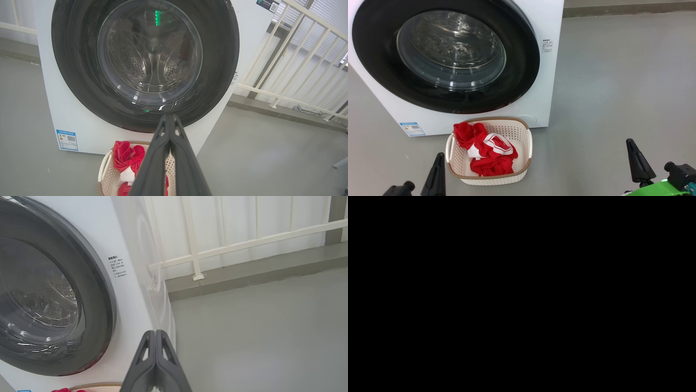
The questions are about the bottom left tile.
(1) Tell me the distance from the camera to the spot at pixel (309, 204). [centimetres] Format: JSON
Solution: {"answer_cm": 129.1}
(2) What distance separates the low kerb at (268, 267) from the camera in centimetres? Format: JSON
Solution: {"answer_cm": 126.5}
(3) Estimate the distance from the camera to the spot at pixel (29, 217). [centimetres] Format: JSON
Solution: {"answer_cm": 33.5}
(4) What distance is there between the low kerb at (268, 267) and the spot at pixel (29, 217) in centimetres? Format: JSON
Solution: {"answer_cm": 125.4}
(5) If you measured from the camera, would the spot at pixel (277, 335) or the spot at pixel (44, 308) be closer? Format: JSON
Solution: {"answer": "spot at pixel (44, 308)"}
